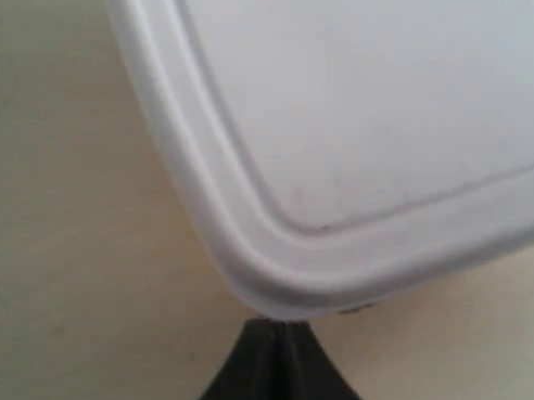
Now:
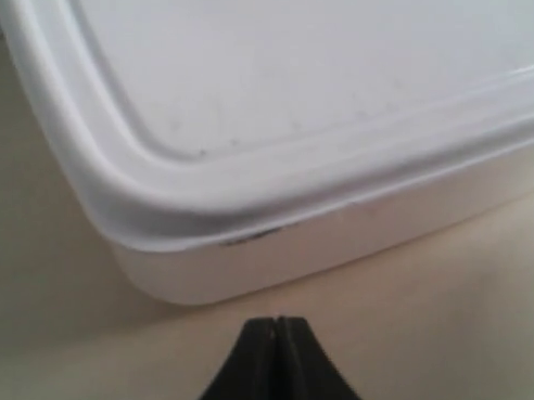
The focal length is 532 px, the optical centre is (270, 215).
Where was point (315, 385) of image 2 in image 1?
on the gripper
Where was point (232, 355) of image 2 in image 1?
on the gripper
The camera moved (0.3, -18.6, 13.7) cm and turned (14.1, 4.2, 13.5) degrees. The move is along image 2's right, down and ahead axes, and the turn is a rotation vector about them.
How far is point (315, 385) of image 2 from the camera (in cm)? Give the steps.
In image 1: it moves with the camera, so can't triangulate
Estimated depth: about 8.6 cm
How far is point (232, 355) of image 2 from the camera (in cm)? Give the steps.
In image 1: it moves with the camera, so can't triangulate
Estimated depth: about 9.7 cm
